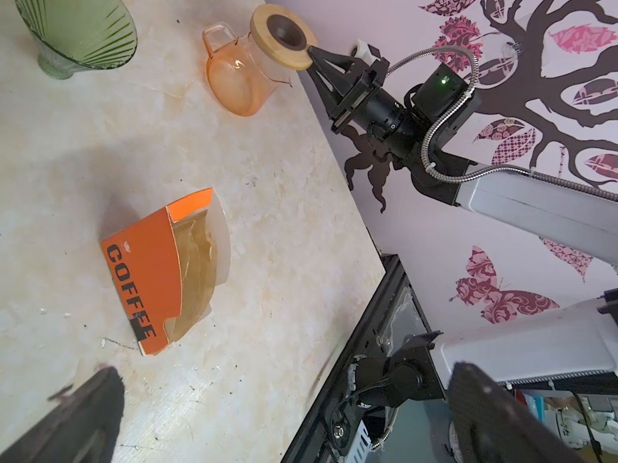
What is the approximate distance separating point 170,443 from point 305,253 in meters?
0.30

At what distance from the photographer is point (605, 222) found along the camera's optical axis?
35.2cm

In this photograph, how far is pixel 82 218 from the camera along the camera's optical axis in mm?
308

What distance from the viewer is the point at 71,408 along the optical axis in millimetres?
74

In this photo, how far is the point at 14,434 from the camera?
248 mm

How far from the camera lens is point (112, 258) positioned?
31.1 centimetres

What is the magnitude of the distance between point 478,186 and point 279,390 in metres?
0.34

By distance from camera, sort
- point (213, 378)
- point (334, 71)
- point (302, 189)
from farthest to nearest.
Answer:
point (302, 189), point (334, 71), point (213, 378)

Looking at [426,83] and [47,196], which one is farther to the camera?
[426,83]

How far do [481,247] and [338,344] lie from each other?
0.36 m

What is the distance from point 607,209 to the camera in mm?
351

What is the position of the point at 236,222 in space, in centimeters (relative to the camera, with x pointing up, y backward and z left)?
(1.3, -45.7, 10.0)

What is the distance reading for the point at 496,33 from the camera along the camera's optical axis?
55.9 centimetres

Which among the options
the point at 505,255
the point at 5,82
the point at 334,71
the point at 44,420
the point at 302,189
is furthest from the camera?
the point at 505,255

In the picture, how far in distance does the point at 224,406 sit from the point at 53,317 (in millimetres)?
198

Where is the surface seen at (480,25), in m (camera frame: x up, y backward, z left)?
(0.328, -0.563, -0.288)

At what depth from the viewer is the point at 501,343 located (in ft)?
1.36

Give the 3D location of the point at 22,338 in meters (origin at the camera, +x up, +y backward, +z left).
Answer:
(-0.078, -0.259, 0.226)

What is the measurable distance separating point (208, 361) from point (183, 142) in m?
0.25

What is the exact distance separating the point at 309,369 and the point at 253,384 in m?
0.11

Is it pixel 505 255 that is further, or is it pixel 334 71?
pixel 505 255

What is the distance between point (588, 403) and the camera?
0.74 metres

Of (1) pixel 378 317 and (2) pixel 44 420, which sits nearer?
(2) pixel 44 420
